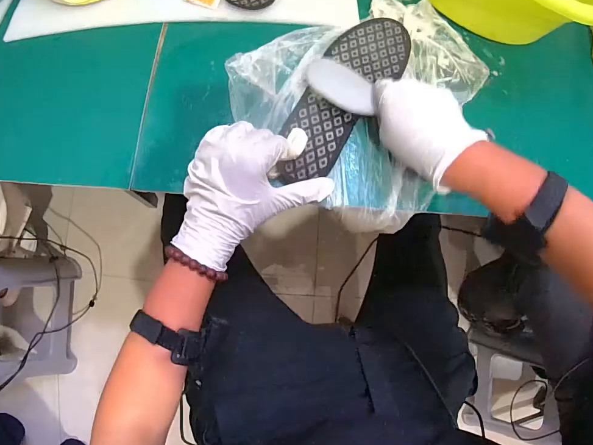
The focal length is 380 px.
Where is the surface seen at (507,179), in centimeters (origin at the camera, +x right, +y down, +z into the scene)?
(17.9, -3.3, 27.8)

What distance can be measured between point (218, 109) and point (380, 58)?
0.670 feet

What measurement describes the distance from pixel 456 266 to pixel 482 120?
836 millimetres

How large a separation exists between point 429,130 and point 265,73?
19.9cm

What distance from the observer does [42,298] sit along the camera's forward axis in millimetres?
940

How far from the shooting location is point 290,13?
41.1 cm

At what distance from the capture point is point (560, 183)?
10.30 inches

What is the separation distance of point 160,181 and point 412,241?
22.13 inches

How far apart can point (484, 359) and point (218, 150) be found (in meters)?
1.044

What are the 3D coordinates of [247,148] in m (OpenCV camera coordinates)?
(-0.045, -0.068, 0.335)

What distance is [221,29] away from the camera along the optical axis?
1.334ft

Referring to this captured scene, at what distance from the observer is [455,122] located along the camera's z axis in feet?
1.043

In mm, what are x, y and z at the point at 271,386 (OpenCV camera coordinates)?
(-29, 211, 447)

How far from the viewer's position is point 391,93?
33.5 cm

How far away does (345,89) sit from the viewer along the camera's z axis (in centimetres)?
37.8

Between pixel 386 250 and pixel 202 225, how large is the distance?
0.524 m

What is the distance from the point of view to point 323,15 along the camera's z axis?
0.415 metres

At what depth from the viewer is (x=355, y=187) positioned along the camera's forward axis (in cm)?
39.1
